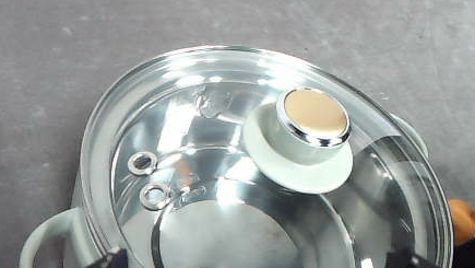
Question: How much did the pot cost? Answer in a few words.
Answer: Can't tell from the photo.

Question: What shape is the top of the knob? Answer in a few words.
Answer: Round and flat.

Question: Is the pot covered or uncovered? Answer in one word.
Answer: Covered

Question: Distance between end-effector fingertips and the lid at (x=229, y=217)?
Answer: approx. 25.1cm

